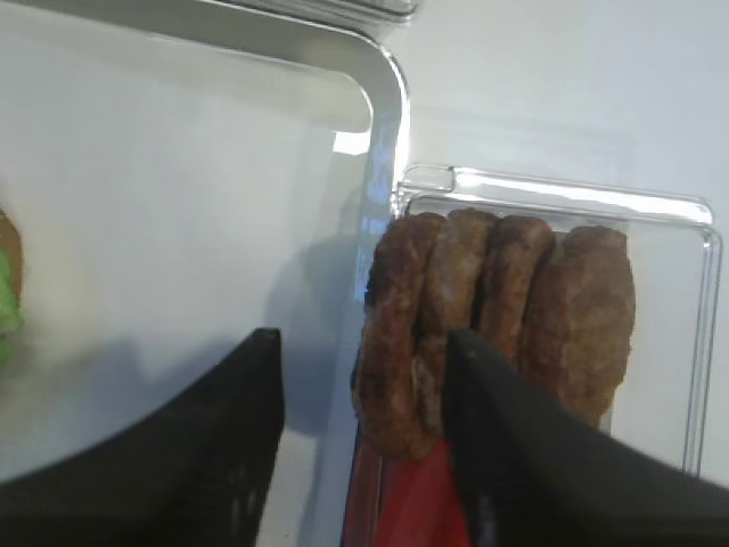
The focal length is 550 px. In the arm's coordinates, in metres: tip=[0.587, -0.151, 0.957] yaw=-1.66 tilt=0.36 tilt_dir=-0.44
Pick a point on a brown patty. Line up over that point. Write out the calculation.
Brown patty: pixel (383, 390)
Going straight down, the gripper lands at: (327, 300)
Gap right in the picture ≈ 0.011 m
Gap up in the picture ≈ -0.017 m
Picture right, in the arm's axes = (cos(yaw), sin(yaw)) = (cos(-1.66), sin(-1.66)) = (-0.089, -0.996)
Picture up, in the arm's axes = (-sin(yaw), cos(yaw)) = (0.996, -0.089)
Move = gap right × picture right + gap up × picture up = 0.011 × (-0.089, -0.996) + (-0.017) × (0.996, -0.089) = (-0.018, -0.009) m
Goal = tip + move = (0.587, -0.151) + (-0.018, -0.009) = (0.569, -0.160) m
Distance to move = √((-0.018)² + (-0.009)²) = 0.02012 m
Lined up already (within 0.02 m)? 0.02012 ≥ 0.02, so no
